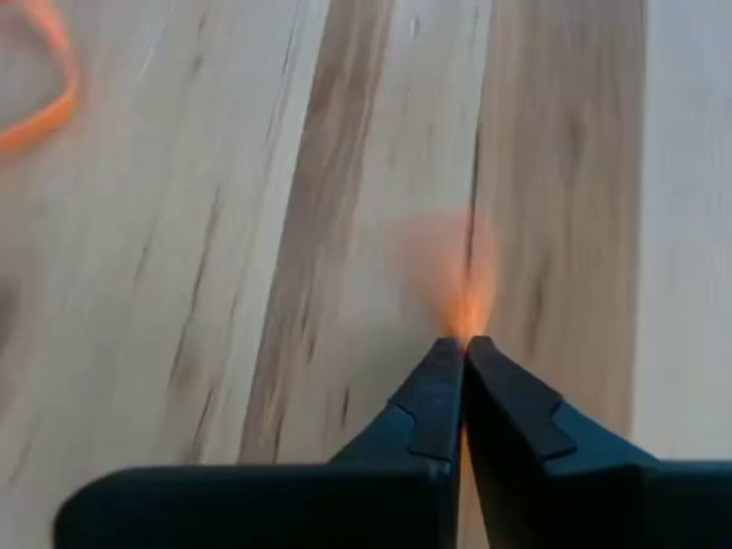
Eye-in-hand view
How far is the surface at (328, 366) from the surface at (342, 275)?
2.2 centimetres
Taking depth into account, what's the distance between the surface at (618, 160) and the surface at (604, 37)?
3.7 centimetres
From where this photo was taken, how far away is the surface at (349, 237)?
12.2 centimetres
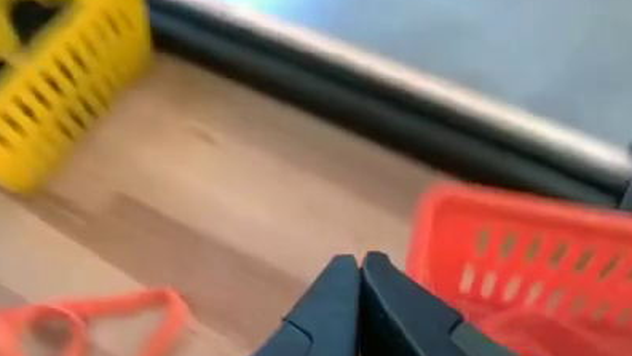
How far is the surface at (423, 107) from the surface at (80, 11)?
13.5 centimetres
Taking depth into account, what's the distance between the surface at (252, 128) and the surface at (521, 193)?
11.4 centimetres
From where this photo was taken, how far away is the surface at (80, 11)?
19.1 centimetres
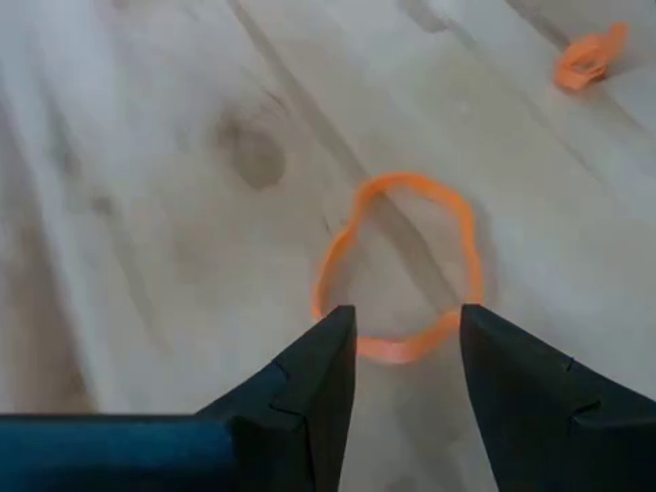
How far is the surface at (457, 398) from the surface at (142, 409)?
7.9 centimetres
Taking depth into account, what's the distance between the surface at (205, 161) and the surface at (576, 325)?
12.9 centimetres
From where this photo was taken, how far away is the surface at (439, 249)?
13.9 centimetres
